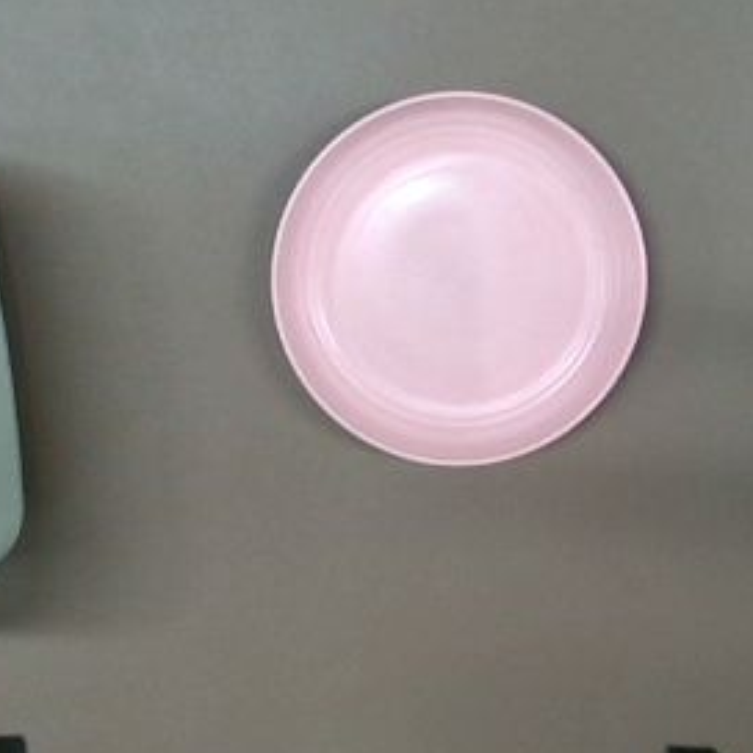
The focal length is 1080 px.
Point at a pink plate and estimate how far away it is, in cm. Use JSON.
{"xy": [460, 278], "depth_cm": 58.7}
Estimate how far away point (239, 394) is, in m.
0.608
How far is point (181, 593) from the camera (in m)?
0.635
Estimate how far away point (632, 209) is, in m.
0.572
